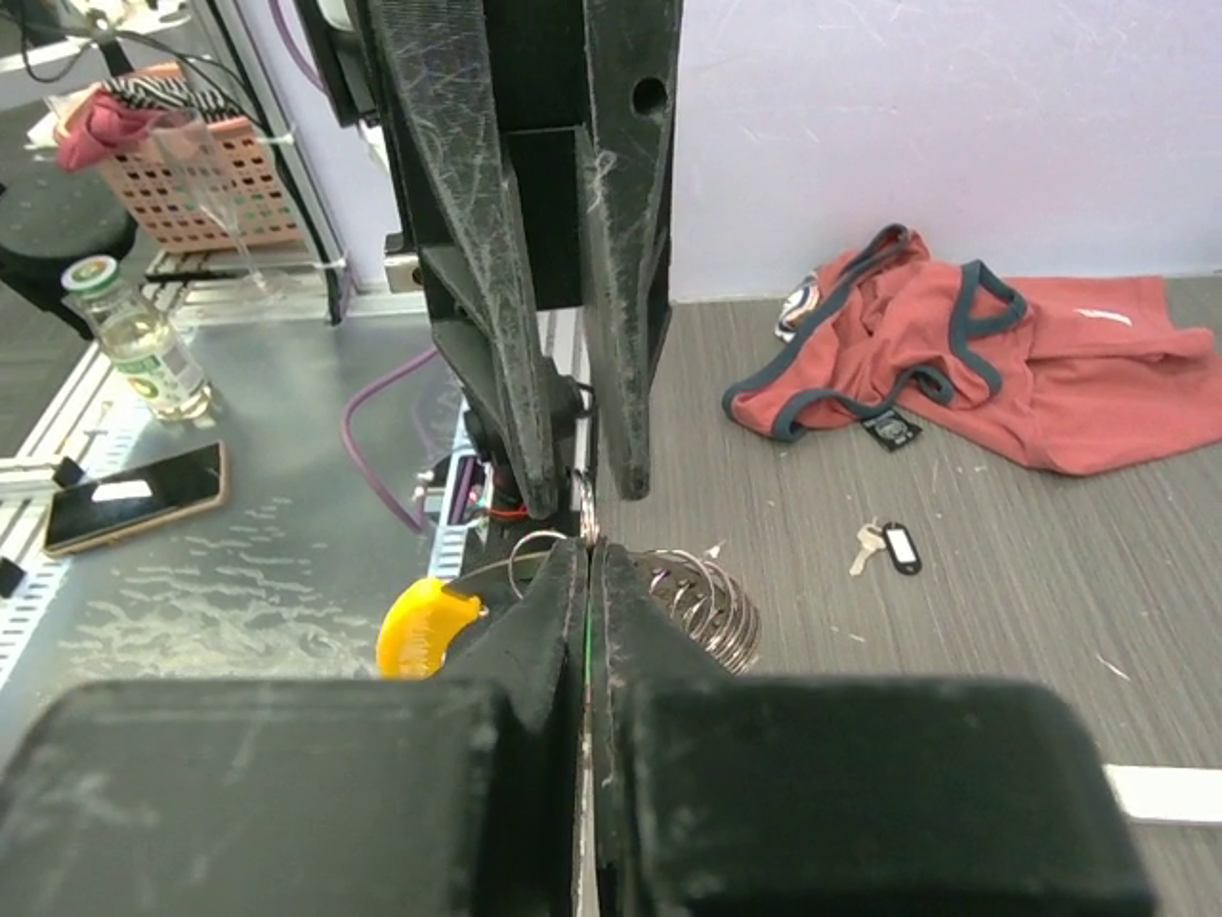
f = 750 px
1. Relative to the red cloth at (104, 125), is steering to the left a move toward or away from it?
toward
2. Which side of the bottle at (146, 352) do I nudge, left or right, so it ends up farther from the middle of the image?
right
